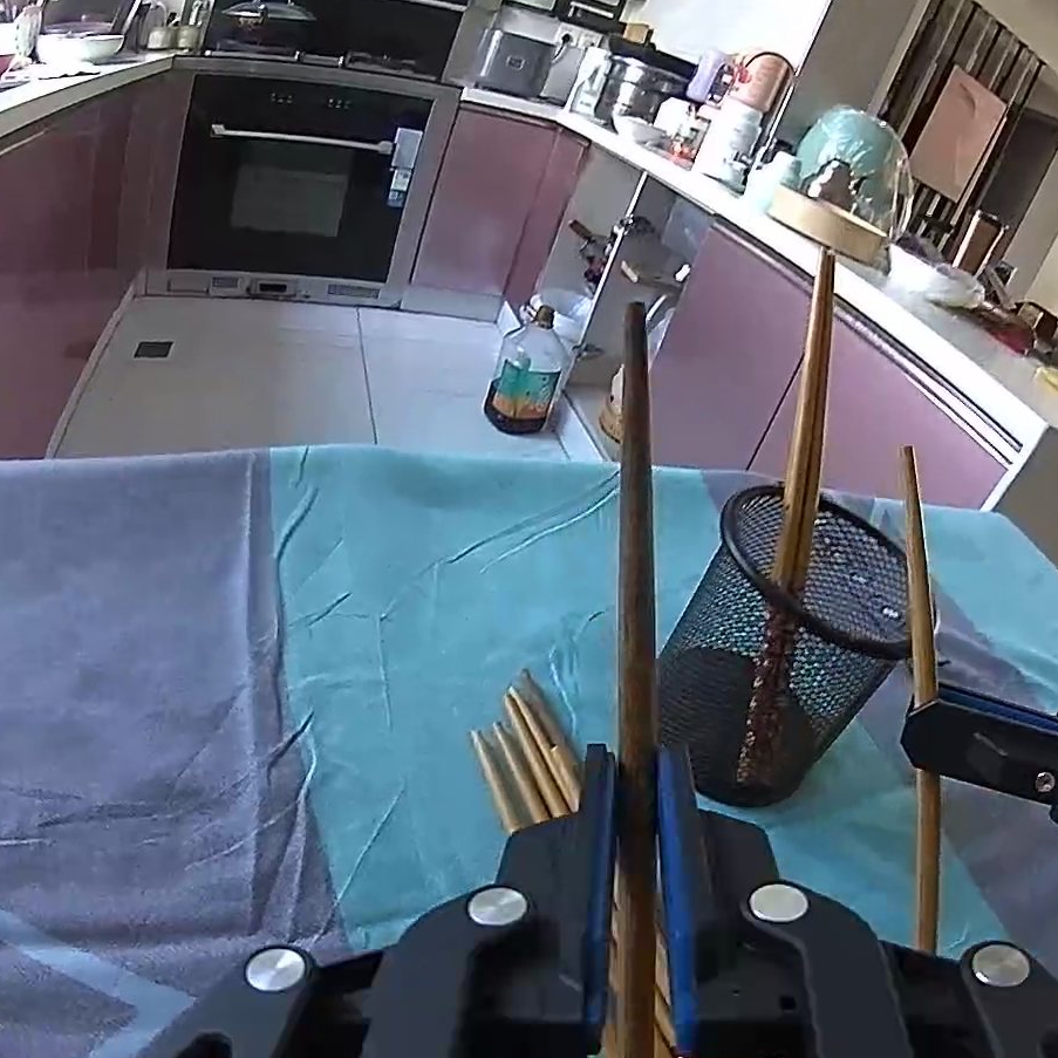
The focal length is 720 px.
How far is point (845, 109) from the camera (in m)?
1.38
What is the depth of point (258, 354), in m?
1.71
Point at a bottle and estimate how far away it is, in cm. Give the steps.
Pixel: (526, 376)
Endpoints: (511, 434), (551, 307)
Span in pixels = √((551 − 511)² + (434 − 307)²) = 133 px
Actual span ≈ 33.9 cm
Depth = focal length × actual span / span in pixels = 720 × 33.9 / 133 = 183.5 cm
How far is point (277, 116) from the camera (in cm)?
156.0
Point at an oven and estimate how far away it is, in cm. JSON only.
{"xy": [298, 165], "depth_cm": 169.9}
